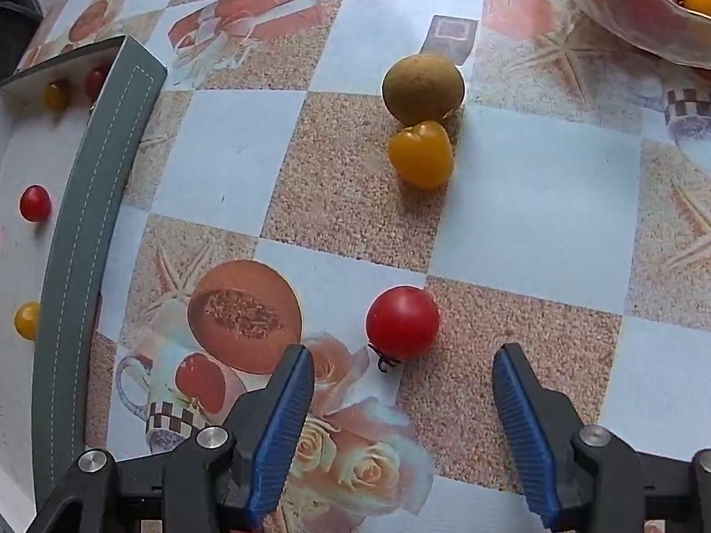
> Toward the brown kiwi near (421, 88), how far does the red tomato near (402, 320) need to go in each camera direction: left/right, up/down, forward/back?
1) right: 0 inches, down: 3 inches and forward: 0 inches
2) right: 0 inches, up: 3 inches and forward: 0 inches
2)
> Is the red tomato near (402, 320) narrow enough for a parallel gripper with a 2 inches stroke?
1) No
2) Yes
2)
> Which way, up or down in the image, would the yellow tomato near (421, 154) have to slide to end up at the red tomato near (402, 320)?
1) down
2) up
1)
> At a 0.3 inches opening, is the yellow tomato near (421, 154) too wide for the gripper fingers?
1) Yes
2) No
1)
